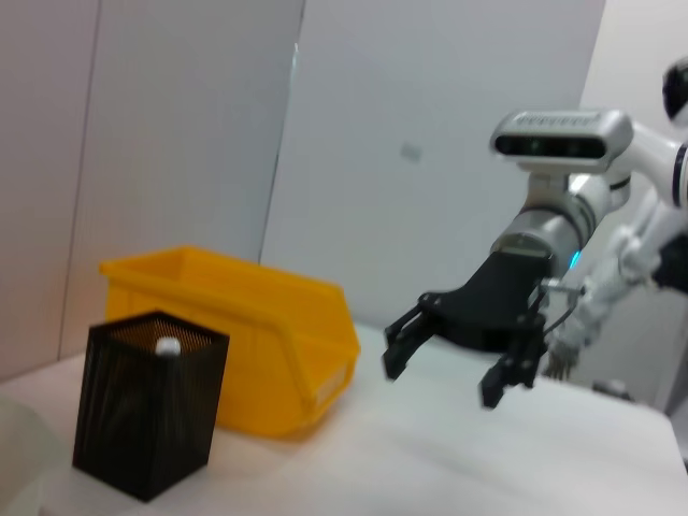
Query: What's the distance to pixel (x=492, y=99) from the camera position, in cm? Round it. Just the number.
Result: 89
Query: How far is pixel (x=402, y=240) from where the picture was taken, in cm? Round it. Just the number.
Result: 96
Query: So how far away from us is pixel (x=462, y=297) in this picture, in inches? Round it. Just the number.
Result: 18
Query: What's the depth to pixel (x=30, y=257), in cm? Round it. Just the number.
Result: 58
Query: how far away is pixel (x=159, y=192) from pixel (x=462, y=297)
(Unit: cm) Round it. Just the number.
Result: 41
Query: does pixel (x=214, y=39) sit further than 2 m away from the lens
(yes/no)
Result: no
